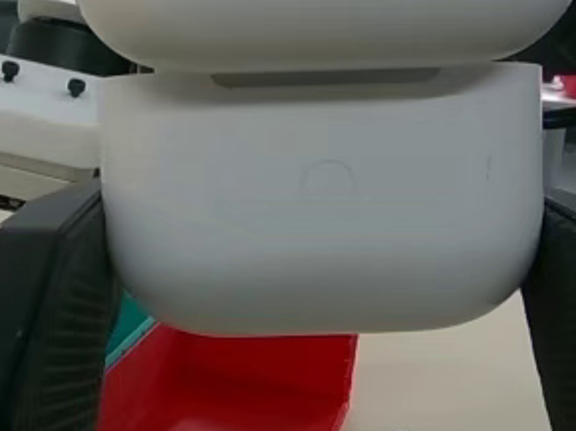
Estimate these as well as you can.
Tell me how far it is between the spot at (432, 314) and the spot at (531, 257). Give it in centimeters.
1.4 centimetres
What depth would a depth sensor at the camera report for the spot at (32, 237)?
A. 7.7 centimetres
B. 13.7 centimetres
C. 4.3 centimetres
A
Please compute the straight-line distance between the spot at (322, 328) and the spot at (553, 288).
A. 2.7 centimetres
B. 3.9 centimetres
A
